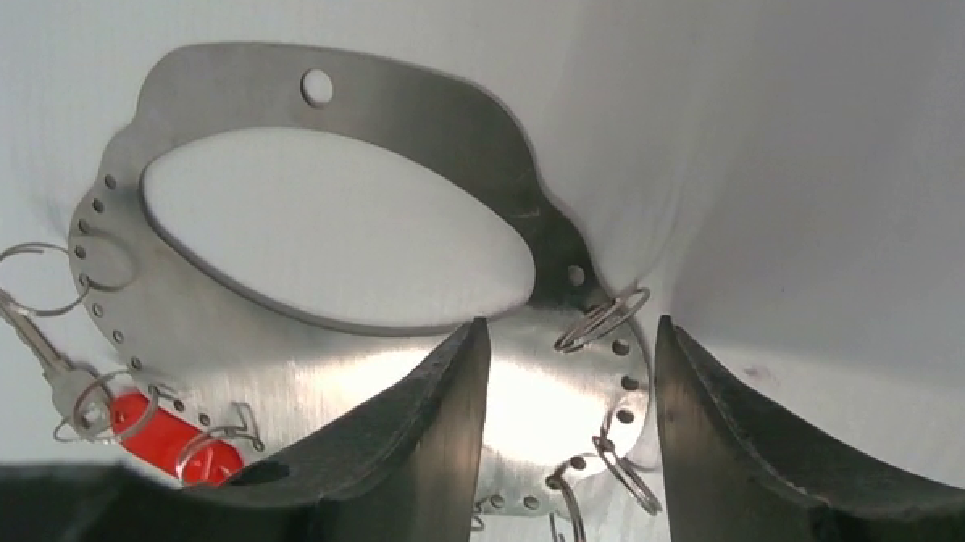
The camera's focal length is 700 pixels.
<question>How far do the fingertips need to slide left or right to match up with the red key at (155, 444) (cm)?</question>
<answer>left: 13.0</answer>
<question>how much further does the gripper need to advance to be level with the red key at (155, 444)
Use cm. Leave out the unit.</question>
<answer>1.0</answer>
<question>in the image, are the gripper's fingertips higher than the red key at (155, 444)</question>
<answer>yes</answer>
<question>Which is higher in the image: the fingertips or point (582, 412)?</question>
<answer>the fingertips</answer>
